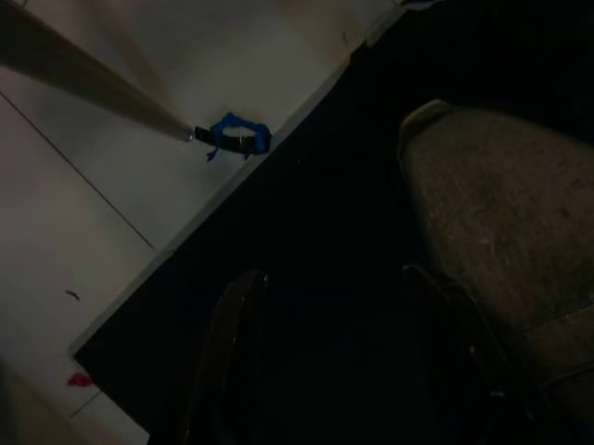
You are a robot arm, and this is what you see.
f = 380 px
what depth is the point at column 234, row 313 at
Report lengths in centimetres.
~8.4 centimetres
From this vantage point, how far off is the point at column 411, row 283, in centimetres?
~10.7 centimetres
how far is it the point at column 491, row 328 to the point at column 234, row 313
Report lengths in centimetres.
~5.5 centimetres
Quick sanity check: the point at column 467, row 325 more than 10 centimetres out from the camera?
No
